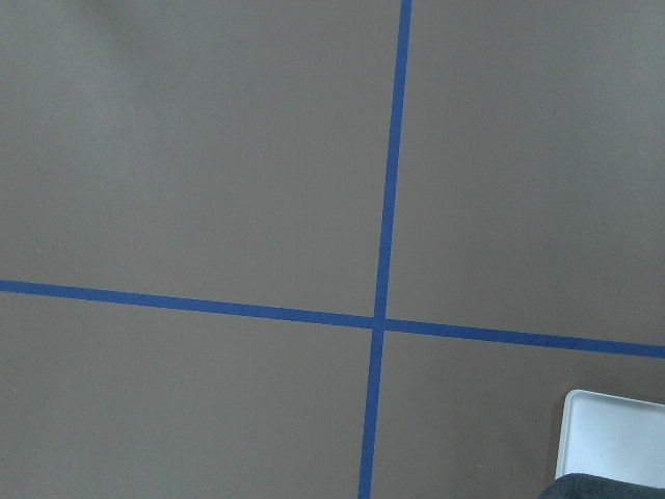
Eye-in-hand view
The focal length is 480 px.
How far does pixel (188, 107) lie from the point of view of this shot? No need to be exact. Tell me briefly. Somewhere near 44 cm.
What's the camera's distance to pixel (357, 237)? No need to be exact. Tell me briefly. The depth is 42 cm.
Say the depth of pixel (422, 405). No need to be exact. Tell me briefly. 40 cm or so.
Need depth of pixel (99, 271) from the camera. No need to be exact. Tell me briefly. I'd estimate 43 cm.
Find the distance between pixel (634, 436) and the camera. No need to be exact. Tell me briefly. The depth is 39 cm.
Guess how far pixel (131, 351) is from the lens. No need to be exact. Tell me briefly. 42 cm, roughly.
